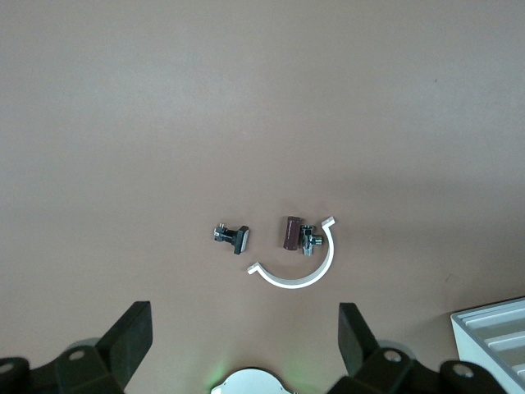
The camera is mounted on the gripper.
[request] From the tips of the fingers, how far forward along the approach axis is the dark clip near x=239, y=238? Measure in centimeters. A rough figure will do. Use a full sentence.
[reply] Moving straight along its axis, the tool tip reaches the level of the dark clip near x=239, y=238 after 44cm.
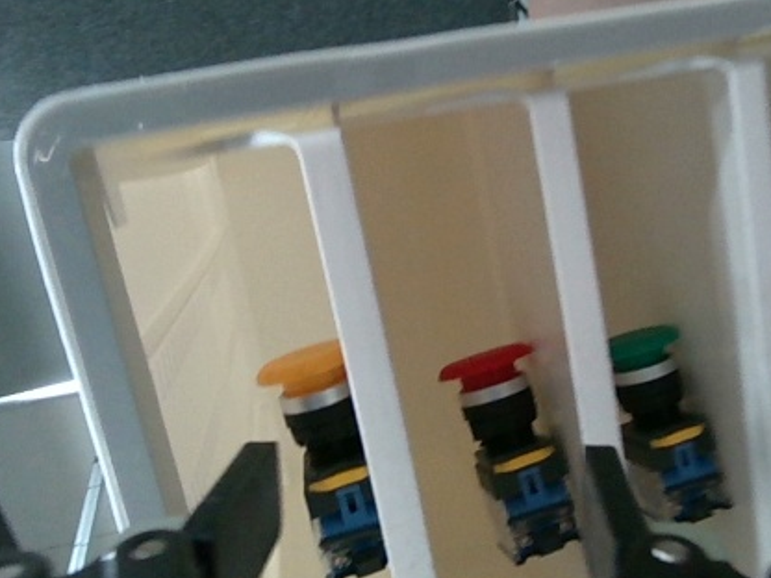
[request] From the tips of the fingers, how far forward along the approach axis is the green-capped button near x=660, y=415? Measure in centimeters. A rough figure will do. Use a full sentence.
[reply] Moving straight along its axis, the tool tip reaches the level of the green-capped button near x=660, y=415 after 14cm.
